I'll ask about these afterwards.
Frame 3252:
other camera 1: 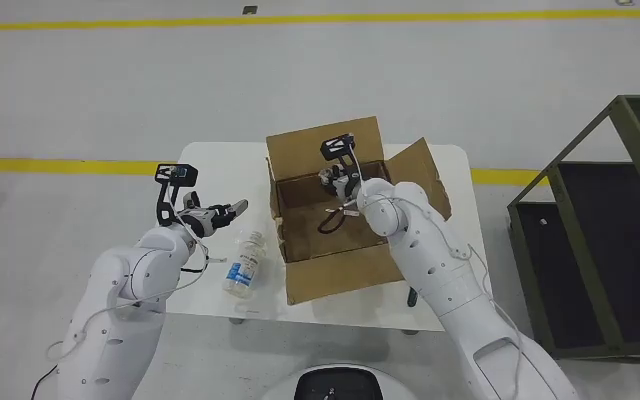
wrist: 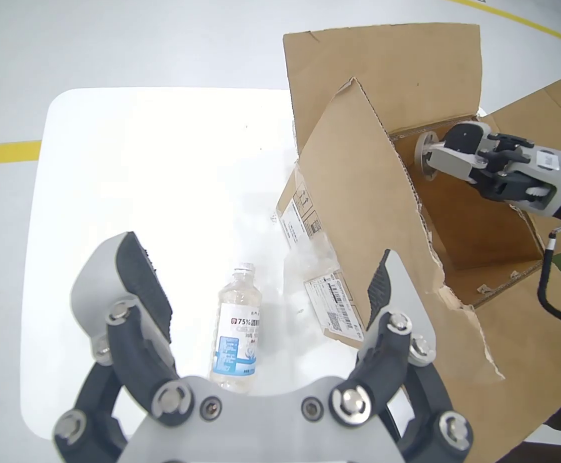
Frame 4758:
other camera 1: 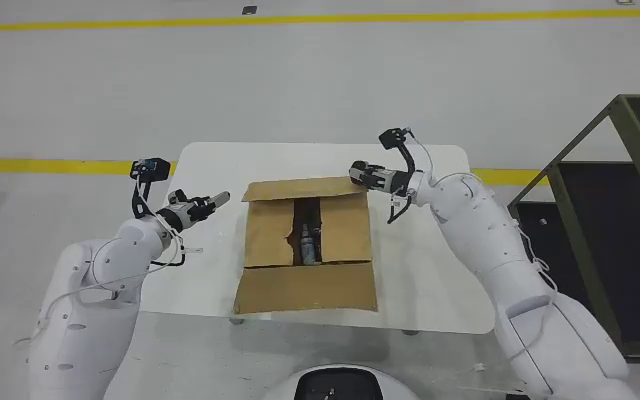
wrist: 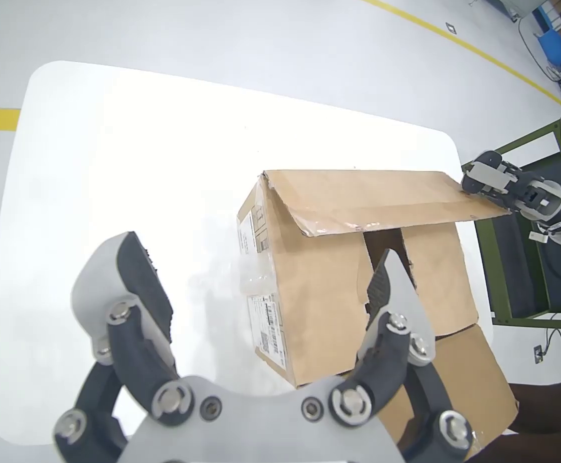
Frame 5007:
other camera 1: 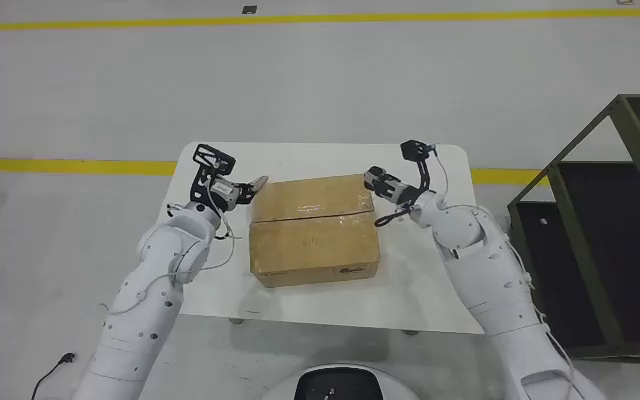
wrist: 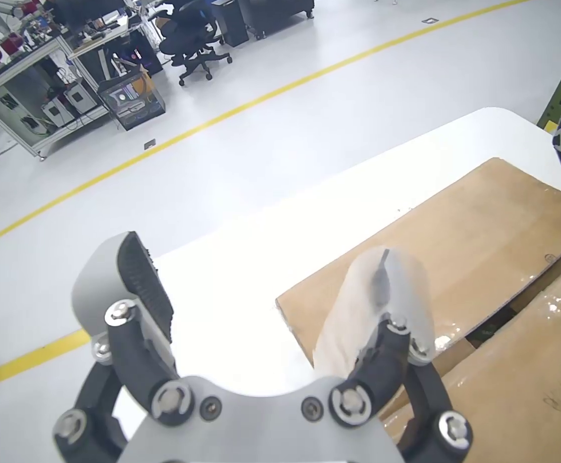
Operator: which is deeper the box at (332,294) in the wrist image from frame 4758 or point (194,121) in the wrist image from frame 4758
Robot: point (194,121) in the wrist image from frame 4758
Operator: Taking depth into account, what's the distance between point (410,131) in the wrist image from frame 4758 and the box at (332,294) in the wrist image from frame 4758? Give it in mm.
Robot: 583
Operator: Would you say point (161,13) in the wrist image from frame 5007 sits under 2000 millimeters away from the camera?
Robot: No
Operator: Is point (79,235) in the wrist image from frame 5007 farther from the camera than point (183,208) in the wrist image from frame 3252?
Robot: Yes
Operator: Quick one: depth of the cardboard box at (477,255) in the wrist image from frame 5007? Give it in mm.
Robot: 219
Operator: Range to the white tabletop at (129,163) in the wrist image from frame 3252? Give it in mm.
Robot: 400
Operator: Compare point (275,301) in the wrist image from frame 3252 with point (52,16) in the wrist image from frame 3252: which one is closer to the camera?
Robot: point (275,301) in the wrist image from frame 3252
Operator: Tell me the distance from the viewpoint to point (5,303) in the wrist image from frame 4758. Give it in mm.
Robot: 266
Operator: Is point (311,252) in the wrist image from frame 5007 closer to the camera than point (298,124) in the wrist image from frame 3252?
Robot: No
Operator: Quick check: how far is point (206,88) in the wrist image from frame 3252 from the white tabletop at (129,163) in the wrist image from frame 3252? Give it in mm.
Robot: 220
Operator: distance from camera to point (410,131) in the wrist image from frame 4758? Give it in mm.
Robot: 646
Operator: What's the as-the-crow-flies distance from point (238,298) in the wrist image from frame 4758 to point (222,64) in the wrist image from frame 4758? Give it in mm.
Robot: 1345
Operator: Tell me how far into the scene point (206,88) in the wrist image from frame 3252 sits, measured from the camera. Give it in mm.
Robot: 475
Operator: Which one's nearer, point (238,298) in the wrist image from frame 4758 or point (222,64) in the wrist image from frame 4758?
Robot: point (238,298) in the wrist image from frame 4758
